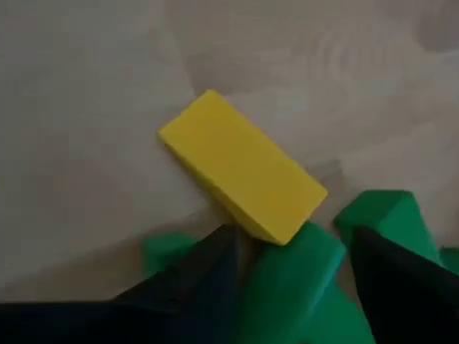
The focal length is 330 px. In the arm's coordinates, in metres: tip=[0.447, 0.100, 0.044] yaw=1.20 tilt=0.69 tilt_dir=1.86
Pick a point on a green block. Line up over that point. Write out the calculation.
Green block: at (285, 290)
Where the gripper would land: (264, 231)
Offset right in the picture ≈ 0.007 m
Offset up in the picture ≈ -0.023 m
Picture right, in the arm's axes = (cos(yaw), sin(yaw)) = (cos(1.20), sin(1.20)) = (0.362, 0.932)
Picture up, in the arm's axes = (-sin(yaw), cos(yaw)) = (-0.932, 0.362)
Move = offset right × picture right + offset up × picture up = 0.007 × (0.362, 0.932) + (-0.023) × (-0.932, 0.362) = (0.024, -0.002) m
Goal = tip + move = (0.447, 0.100) + (0.024, -0.002) = (0.471, 0.098) m
Length of the move = √(0.024² + (-0.002)²) = 0.024 m
Already lined up (within 0.02 m)? 0.024 ≥ 0.02, so no
